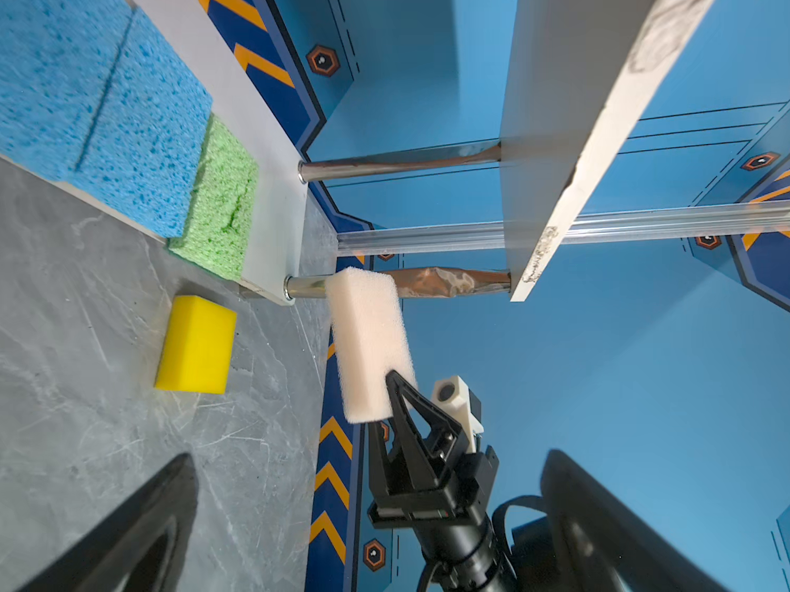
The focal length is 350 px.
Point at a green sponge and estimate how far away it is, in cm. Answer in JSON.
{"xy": [217, 229], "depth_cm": 29.6}
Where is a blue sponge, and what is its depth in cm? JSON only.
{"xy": [136, 170], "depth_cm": 22.5}
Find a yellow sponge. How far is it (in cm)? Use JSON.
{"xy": [202, 323], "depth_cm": 35.6}
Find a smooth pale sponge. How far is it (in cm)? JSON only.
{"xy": [371, 340], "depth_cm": 28.5}
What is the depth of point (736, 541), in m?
0.554
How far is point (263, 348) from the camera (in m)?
0.514
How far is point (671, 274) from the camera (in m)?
0.718
